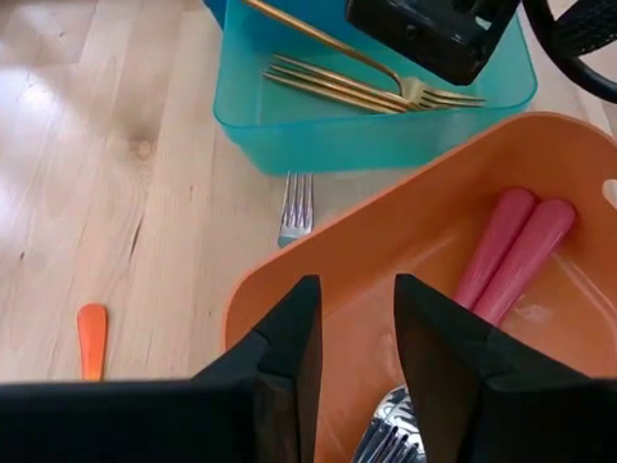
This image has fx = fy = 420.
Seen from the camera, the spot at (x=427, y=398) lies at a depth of 80mm.
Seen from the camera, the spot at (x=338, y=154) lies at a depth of 273mm.
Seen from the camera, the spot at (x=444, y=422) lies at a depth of 73mm.
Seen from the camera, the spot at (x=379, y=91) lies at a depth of 306mm.
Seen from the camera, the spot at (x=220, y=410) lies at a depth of 35mm.
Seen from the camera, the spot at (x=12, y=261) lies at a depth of 305mm.
